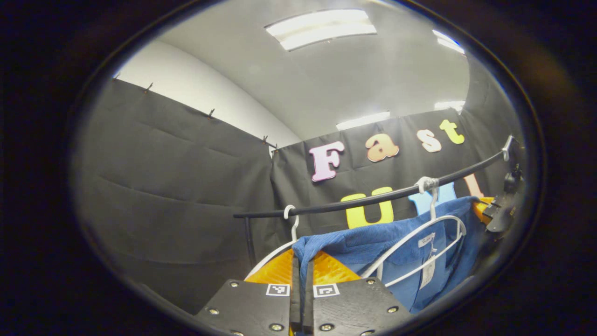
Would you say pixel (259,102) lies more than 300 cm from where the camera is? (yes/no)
No

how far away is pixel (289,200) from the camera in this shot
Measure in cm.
Approx. 108.2 cm

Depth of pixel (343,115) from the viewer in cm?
Approx. 265.3 cm

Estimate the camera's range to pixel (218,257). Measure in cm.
Approx. 61.9 cm

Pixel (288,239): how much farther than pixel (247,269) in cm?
Approx. 22.1 cm

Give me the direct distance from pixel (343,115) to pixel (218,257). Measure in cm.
Approx. 299.7 cm

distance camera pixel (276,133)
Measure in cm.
Approx. 232.6 cm

